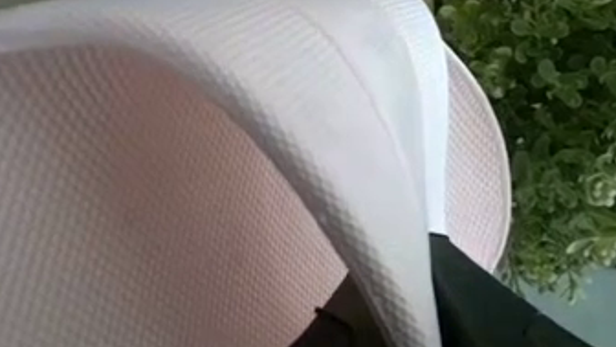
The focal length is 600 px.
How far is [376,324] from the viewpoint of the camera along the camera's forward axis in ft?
0.232

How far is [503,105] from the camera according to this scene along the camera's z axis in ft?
0.741

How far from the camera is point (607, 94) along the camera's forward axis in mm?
212

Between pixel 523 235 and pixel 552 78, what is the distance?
68mm

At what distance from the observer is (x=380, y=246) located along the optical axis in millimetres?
74

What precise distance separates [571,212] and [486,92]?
0.186ft

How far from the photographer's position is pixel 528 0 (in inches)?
8.42

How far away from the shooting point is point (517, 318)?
7.1 centimetres

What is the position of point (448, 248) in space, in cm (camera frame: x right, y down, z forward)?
(2.4, 1.3, 9.8)

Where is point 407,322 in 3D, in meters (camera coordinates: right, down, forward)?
(0.012, 0.017, 0.069)

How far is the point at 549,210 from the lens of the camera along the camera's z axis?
22.4 centimetres

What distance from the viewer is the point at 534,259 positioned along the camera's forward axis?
24.6 centimetres

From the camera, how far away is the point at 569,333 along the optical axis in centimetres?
6.7

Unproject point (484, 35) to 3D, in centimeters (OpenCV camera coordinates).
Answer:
(6.6, -5.1, 21.6)
